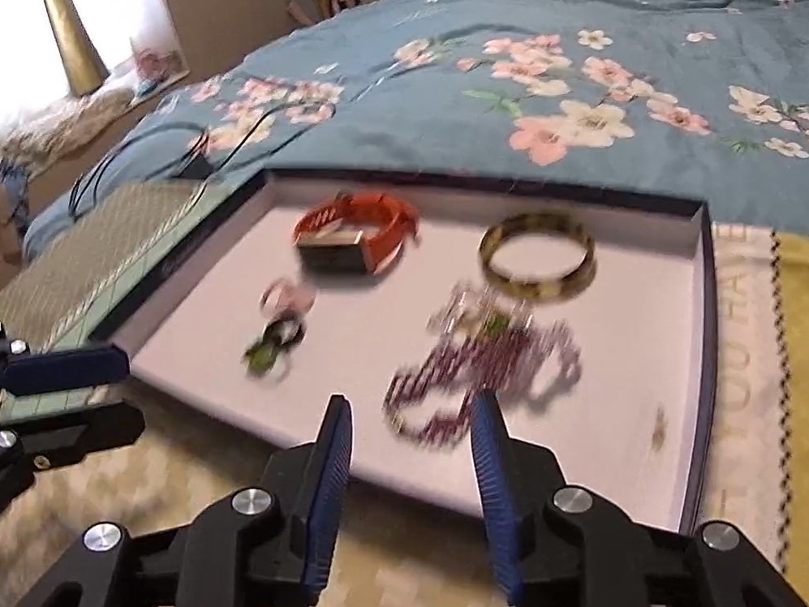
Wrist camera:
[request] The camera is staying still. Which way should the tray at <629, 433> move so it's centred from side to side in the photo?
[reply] Left.
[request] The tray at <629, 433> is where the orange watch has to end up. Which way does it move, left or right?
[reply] Right.
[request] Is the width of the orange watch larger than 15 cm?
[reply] No.
